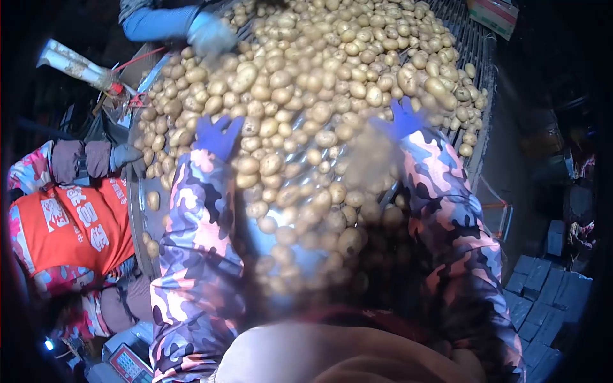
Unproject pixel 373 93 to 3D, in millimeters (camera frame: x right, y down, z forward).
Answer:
(141, -228, 383)

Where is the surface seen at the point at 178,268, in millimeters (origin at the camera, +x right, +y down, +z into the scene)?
(-194, 108, 228)

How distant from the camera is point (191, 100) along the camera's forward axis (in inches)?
14.87

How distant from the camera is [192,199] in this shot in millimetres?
264

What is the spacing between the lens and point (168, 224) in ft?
0.91

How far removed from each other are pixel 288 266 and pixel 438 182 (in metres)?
0.36

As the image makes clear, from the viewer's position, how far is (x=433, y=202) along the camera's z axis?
0.890ft

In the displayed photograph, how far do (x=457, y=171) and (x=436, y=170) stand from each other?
0.04 m

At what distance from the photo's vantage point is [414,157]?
303 millimetres

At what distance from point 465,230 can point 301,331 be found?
26.1cm

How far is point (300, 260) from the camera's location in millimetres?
448

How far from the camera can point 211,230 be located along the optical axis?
0.27m

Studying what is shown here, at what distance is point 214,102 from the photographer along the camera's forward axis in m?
0.37

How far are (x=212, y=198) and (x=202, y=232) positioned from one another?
0.190 ft

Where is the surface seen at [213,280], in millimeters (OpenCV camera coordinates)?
(-136, 120, 235)

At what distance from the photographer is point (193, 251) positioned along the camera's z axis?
9.29 inches

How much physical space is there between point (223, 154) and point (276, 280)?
307 millimetres

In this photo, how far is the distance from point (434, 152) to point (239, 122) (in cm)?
36.5
